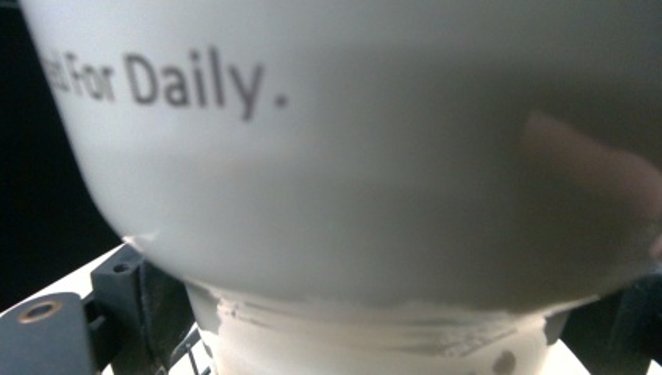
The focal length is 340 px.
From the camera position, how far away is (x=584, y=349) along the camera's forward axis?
0.241 ft
